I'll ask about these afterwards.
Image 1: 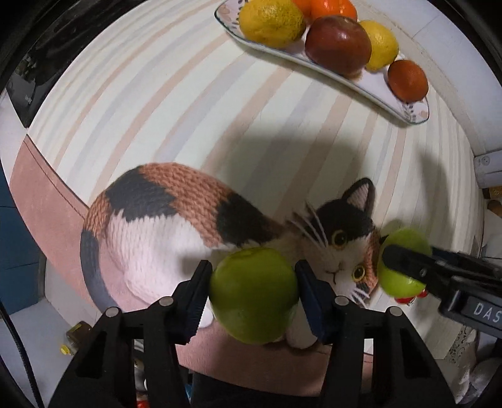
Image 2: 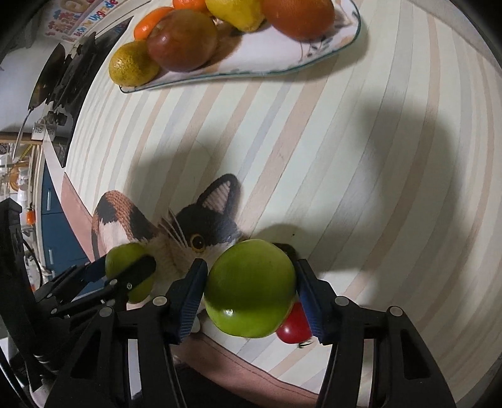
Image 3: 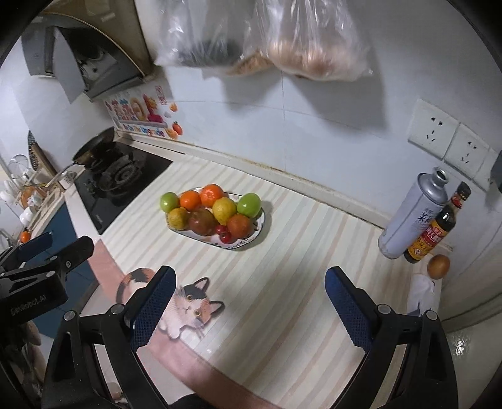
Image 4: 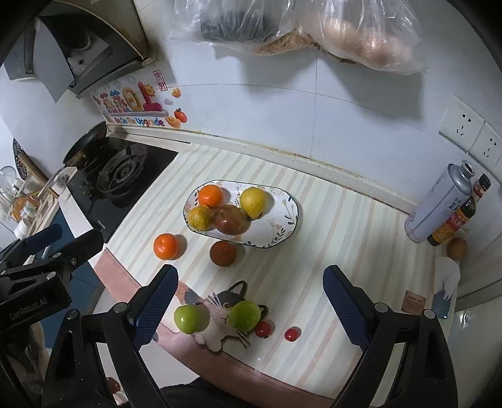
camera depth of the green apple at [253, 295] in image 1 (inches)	4
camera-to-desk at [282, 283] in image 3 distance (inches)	15
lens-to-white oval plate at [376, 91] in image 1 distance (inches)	6
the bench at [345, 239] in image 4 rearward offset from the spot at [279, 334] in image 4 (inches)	3
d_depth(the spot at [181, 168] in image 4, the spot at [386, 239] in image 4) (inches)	8
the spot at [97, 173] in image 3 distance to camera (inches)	31
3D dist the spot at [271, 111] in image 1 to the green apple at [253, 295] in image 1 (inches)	5
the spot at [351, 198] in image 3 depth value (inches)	17
